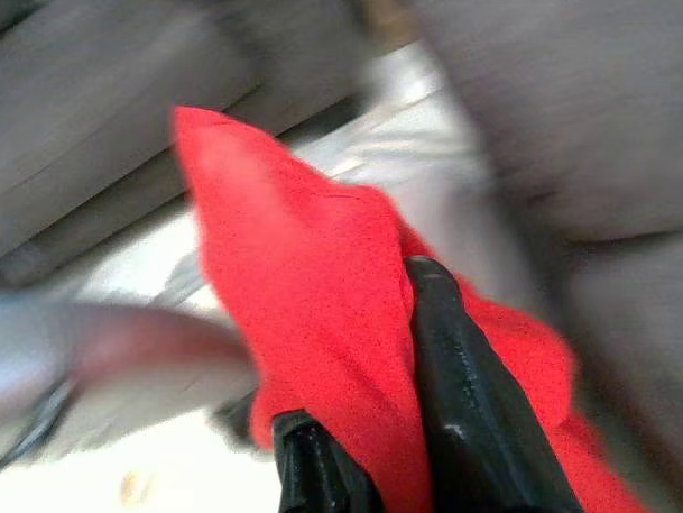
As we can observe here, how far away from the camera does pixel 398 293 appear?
70 mm

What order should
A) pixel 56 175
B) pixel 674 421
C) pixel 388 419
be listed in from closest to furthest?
pixel 388 419
pixel 674 421
pixel 56 175

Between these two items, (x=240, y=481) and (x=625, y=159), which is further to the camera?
(x=240, y=481)

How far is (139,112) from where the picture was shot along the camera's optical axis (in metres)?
0.886

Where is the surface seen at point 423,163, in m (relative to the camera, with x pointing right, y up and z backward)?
(0.170, 0.195, -0.943)

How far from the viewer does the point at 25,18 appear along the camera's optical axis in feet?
2.978

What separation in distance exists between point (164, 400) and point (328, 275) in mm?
330

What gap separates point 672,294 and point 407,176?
718 millimetres

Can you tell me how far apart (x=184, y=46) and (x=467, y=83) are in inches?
29.73

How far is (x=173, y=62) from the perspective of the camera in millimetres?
841

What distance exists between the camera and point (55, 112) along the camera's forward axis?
865 millimetres

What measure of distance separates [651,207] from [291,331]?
0.226m

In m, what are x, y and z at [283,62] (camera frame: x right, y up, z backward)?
(-0.118, 0.392, -0.900)

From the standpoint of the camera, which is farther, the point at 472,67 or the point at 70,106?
the point at 70,106

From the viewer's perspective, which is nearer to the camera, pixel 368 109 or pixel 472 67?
pixel 472 67

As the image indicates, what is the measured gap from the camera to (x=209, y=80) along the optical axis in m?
0.876

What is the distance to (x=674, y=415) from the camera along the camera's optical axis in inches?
9.80

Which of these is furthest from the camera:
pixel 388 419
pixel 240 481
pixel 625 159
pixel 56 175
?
pixel 56 175

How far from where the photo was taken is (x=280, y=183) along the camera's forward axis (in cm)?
8.8

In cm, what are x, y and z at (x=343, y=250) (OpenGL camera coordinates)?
(0.0, 0.1, -7.2)

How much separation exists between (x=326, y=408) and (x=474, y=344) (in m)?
0.023

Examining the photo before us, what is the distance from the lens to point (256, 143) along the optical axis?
104mm

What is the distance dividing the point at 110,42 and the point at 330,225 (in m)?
0.964
